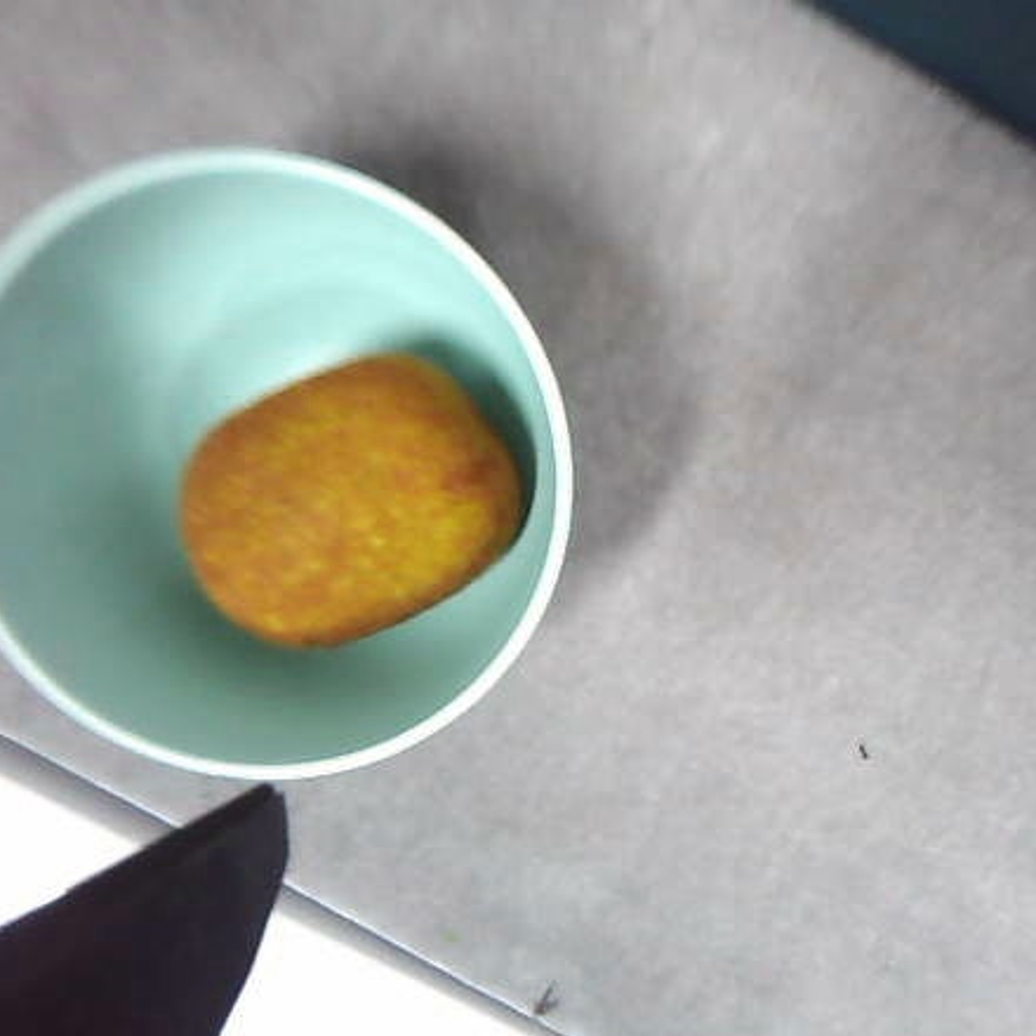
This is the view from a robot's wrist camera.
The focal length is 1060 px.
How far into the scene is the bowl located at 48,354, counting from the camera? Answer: About 8.6 inches
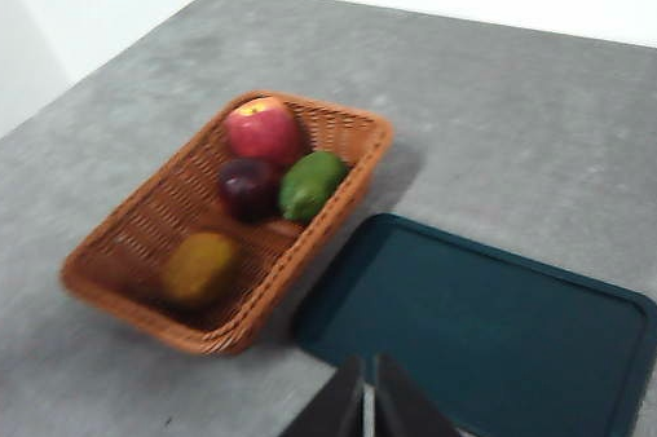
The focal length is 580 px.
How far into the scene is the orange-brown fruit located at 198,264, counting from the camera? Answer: About 19.0 inches
